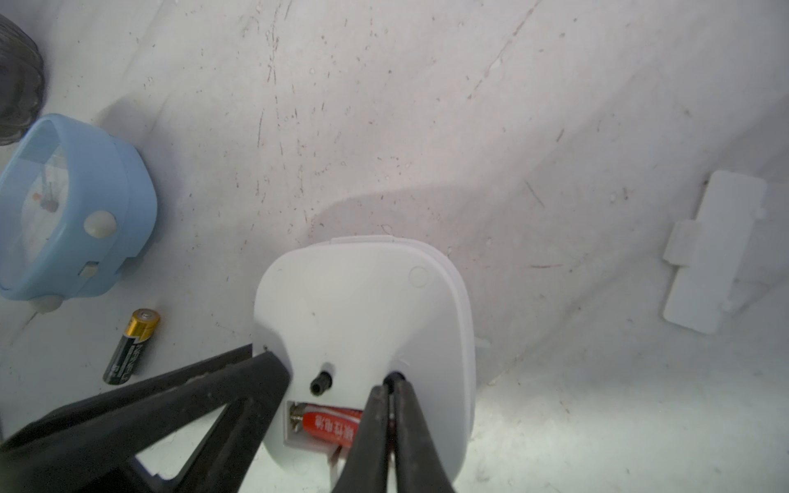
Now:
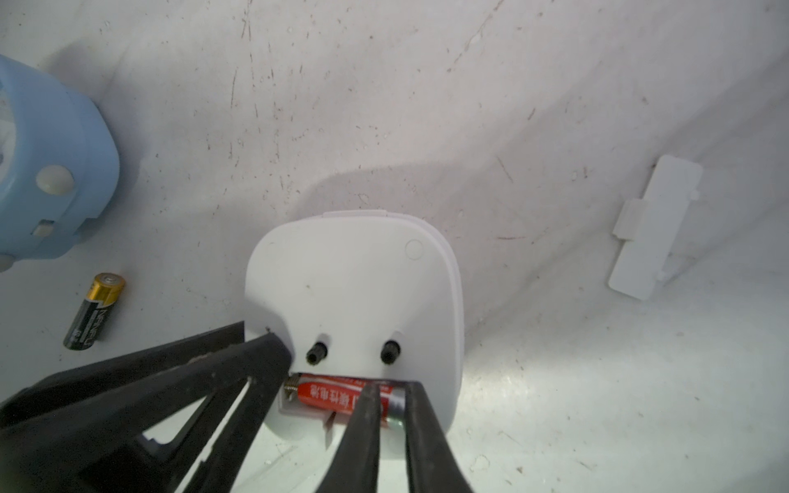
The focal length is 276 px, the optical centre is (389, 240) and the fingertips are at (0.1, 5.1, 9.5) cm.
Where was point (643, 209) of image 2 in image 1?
[698, 231]
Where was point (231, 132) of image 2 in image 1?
[257, 170]
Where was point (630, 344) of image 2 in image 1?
[697, 385]
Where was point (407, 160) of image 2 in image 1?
[430, 189]
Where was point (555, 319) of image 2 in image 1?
[602, 355]
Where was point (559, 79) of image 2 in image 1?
[587, 97]
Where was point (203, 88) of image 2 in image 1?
[233, 131]
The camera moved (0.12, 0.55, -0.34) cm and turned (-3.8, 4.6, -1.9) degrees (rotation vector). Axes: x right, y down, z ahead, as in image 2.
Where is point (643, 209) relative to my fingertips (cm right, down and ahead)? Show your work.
Same point in image 1: (698, 231)
Lens distortion: small, but non-square pixels can throw off triangulation
Depth by eye ≈ 11.9 cm
Right of the camera = (x − centre x) × depth / focal length = (643 − 389) × 11.9 / 276 = 11.0 cm
Down from the camera = (y − centre y) × depth / focal length = (209 − 240) × 11.9 / 276 = -1.3 cm
From the fingertips = (right, down, depth) − fingertips = (11.0, -1.3, 11.9) − (0.1, 5.1, 9.5) = (10.9, -6.4, 2.4) cm
Would closing now pinch that exact spot? no
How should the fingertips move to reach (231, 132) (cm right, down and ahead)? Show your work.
Same point in image 1: (257, 170)
Lens distortion: small, but non-square pixels can throw off triangulation
Depth by eye ≈ 16.0 cm
Right of the camera ≈ -9.2 cm
Down from the camera ≈ -5.9 cm
From the fingertips = (right, down, depth) − fingertips = (-9.2, -5.9, 16.0) − (0.1, 5.1, 9.5) = (-9.3, -11.0, 6.5) cm
Would closing now pinch that exact spot? no
